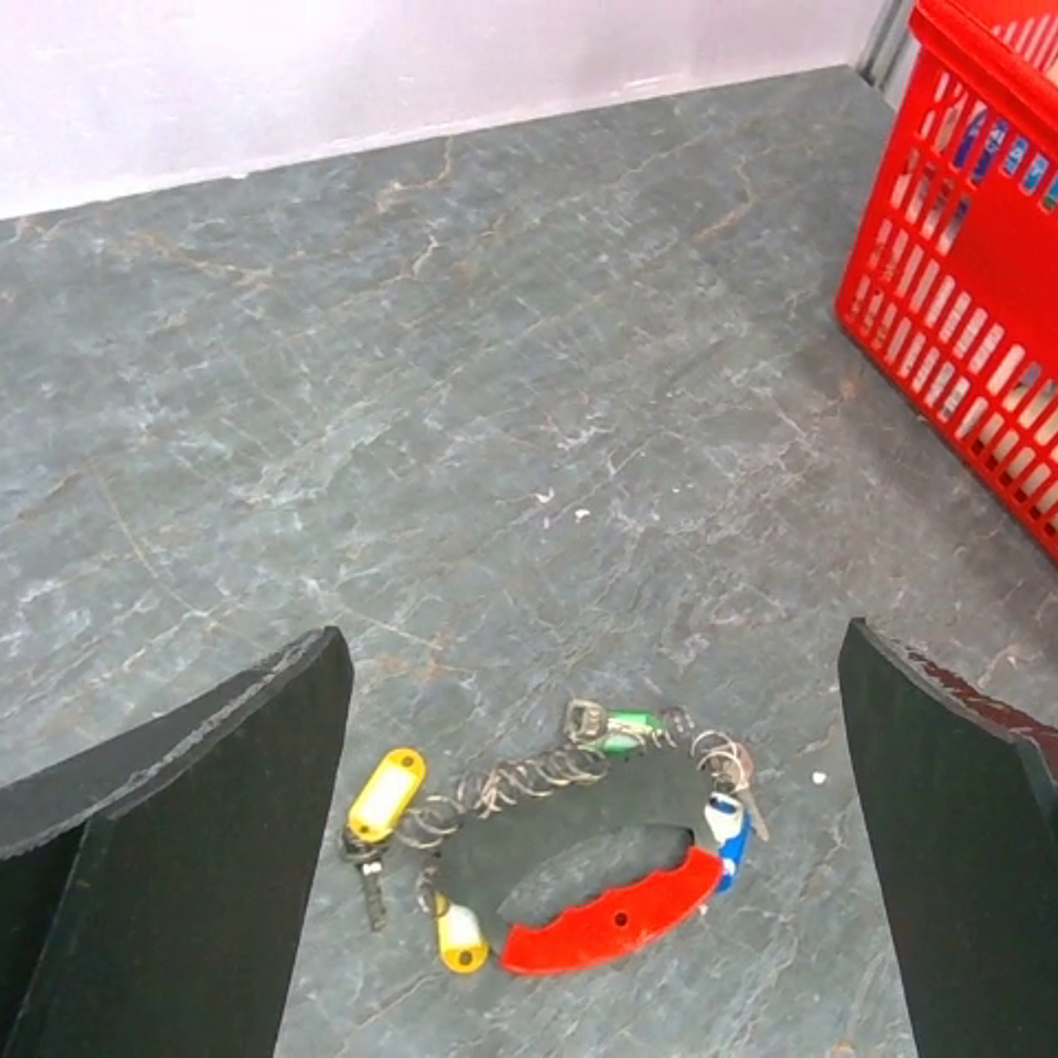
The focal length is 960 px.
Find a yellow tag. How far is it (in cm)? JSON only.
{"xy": [395, 781], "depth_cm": 46.7}
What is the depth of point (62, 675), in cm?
46.8
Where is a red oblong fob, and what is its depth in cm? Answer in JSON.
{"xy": [609, 926], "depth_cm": 44.3}
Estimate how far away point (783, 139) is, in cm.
82.5
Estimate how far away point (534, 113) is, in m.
0.780
